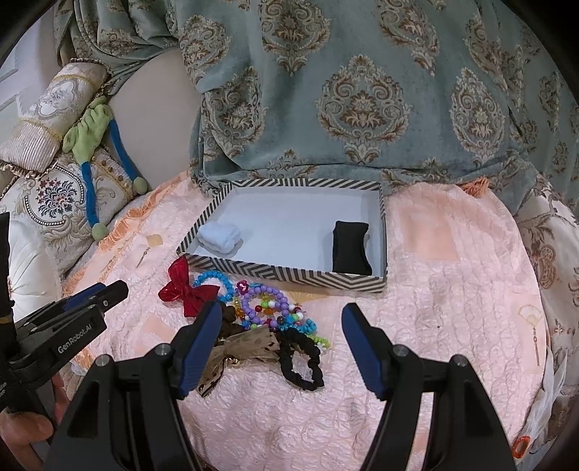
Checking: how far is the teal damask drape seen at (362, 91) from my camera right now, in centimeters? Close to 36.8 centimeters.
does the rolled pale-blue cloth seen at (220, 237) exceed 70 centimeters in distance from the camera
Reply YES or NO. NO
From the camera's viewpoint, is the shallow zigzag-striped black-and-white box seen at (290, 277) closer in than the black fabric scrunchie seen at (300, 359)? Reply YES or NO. NO
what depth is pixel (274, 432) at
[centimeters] The depth is 16.7 centimeters.
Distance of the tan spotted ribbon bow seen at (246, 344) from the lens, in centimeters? Maybe 22.3 centimeters.
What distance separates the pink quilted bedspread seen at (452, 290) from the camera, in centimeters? Looks like 23.3 centimeters.
